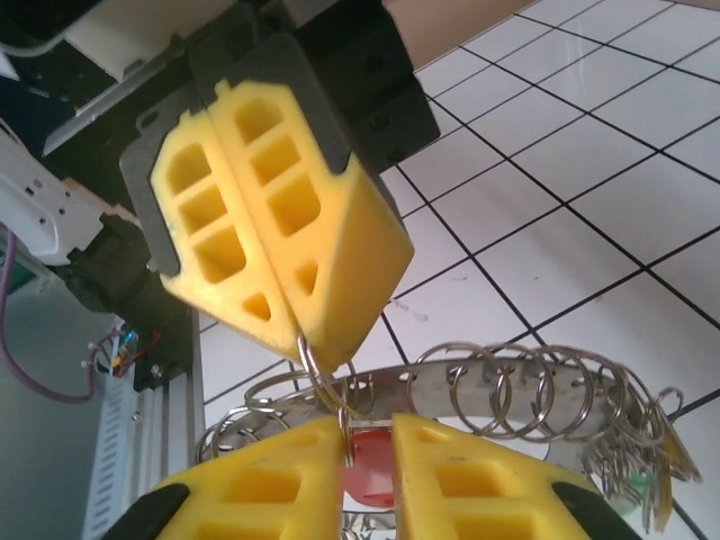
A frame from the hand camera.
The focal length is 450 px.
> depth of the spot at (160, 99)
approximately 0.119 meters
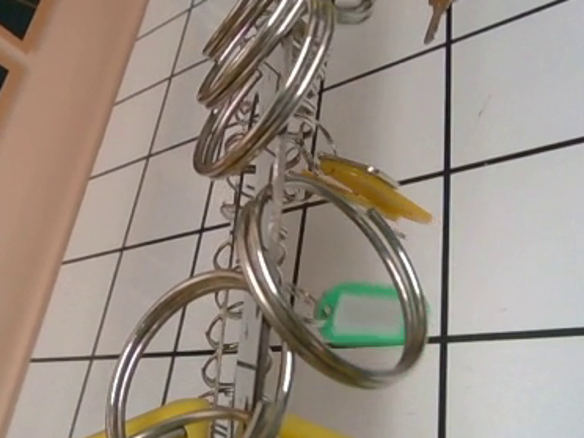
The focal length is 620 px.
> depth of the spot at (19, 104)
approximately 0.639 meters
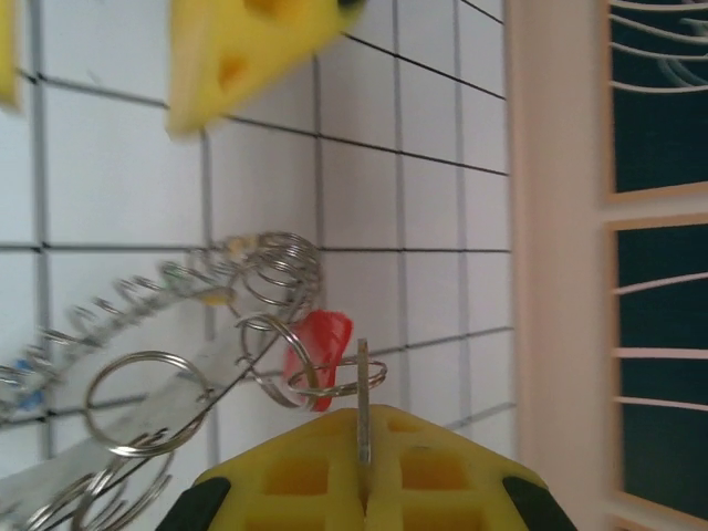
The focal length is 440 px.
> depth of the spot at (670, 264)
approximately 0.471 meters
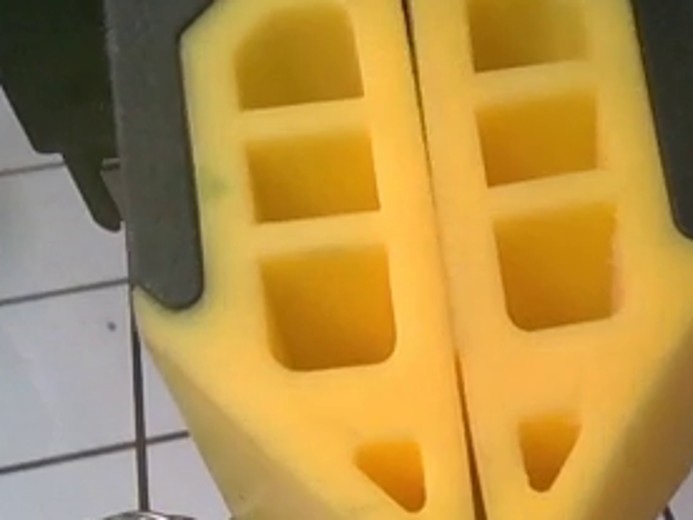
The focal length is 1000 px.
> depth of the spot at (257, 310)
approximately 0.082 meters
